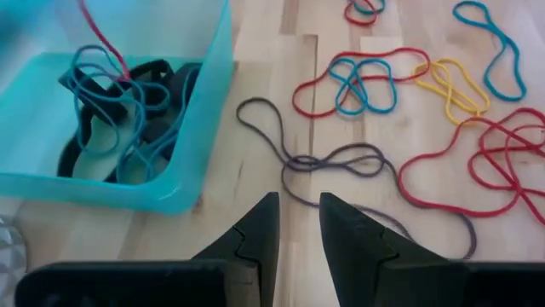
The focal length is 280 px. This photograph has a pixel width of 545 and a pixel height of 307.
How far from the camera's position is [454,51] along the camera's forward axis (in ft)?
0.892

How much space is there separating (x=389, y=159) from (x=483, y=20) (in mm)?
210

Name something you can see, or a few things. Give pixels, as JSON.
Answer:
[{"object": "grey-purple band", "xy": [328, 160]}]

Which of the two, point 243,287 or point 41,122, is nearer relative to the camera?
point 243,287

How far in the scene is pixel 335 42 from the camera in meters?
0.289

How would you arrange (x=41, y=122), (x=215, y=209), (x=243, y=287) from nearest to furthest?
1. (x=243, y=287)
2. (x=215, y=209)
3. (x=41, y=122)

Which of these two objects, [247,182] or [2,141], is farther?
[2,141]

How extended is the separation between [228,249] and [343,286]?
40 millimetres

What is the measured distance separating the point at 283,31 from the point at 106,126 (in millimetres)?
203

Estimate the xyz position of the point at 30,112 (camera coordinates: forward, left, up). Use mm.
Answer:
(268, 240, 43)

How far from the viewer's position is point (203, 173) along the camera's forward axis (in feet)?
0.711

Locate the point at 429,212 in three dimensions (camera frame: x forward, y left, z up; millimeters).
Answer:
(195, -110, -40)

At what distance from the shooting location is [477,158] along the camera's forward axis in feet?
0.701

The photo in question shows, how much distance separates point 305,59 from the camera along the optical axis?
0.280 meters

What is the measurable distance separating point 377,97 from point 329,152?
0.241ft

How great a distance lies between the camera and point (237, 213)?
0.204 meters

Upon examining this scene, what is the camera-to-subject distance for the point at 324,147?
0.227 m

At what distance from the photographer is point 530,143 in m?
0.215
